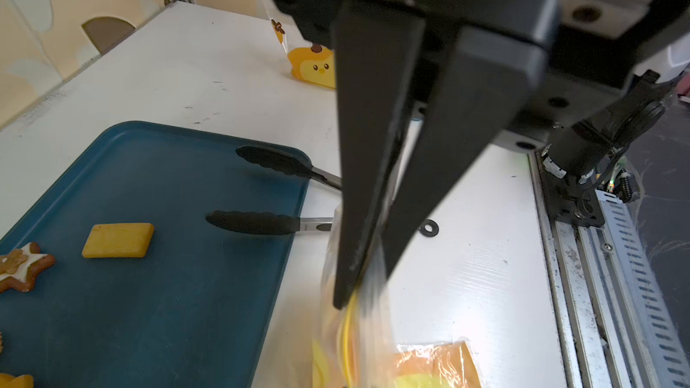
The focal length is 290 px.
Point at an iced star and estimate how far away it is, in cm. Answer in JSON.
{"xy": [19, 268], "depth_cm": 26.3}
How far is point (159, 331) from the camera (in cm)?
25.8
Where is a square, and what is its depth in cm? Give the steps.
Pixel: (117, 240)
Endpoints: (118, 223), (118, 258)
Apparent span = 258 - 223 = 35 px
Real span ≈ 3.5 cm
Distance = focal length * real span / apparent span = 290 * 3.5 / 35 = 29.0 cm
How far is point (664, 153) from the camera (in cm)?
48.1
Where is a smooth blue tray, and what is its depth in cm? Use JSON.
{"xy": [146, 338], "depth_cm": 25.4}
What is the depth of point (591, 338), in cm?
30.2
